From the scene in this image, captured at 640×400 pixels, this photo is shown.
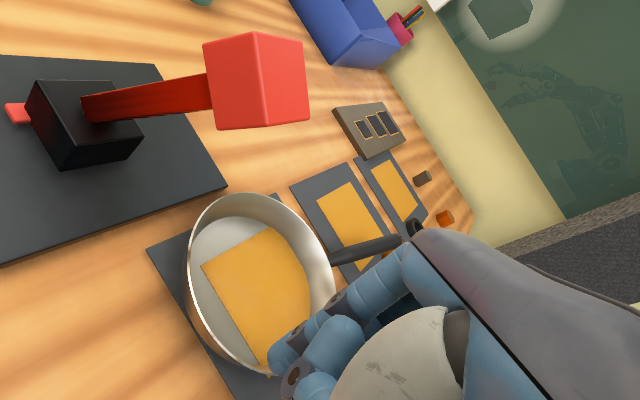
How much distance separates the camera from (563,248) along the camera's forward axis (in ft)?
2.873

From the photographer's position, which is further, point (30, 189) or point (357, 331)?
point (30, 189)

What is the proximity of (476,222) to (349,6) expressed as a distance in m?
0.761

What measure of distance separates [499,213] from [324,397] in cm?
113.8

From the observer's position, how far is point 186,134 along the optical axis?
0.379 meters

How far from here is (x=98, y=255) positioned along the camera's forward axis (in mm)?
272

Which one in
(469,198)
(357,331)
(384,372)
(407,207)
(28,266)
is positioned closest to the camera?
(384,372)

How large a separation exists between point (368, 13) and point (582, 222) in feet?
2.614

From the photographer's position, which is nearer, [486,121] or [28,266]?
[28,266]

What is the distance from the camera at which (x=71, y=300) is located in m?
0.247

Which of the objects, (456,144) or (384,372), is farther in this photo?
(456,144)

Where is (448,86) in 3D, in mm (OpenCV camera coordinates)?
(383, -339, 1064)

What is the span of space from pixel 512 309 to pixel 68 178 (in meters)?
0.308

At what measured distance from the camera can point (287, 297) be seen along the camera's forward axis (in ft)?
1.260

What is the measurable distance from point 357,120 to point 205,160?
430 millimetres

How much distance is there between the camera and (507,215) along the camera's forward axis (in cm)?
108.3

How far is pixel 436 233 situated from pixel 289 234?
322 mm

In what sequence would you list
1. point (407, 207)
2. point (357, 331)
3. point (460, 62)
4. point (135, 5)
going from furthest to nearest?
point (460, 62) → point (407, 207) → point (135, 5) → point (357, 331)

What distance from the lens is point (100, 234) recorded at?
28.1 cm

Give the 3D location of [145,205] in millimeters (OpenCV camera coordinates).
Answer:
(-150, 5, 307)

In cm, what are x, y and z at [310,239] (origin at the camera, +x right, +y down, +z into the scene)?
(-1.1, 4.7, 42.1)

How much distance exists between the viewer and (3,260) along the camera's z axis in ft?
0.723

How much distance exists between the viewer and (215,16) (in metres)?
0.554
